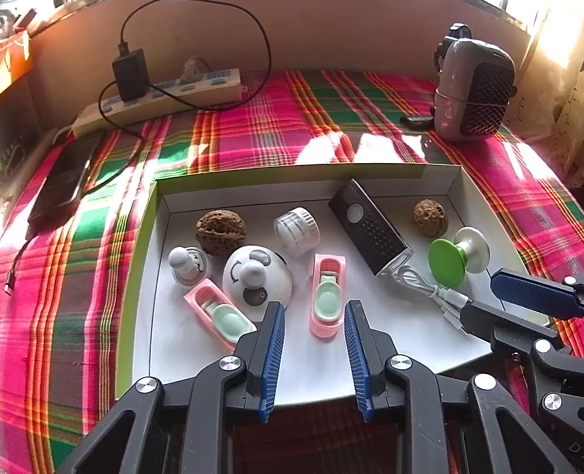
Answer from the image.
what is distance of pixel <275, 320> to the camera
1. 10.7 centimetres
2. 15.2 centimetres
1
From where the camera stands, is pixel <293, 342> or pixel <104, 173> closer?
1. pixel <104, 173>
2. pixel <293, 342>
2
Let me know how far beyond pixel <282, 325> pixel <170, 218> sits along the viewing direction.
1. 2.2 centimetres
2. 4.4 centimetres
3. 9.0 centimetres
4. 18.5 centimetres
3
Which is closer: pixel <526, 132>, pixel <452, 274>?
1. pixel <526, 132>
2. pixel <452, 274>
2
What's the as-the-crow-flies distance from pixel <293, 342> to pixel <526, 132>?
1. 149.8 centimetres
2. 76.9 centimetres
2
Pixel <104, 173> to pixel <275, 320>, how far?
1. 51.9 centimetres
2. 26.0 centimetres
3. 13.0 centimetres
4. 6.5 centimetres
2
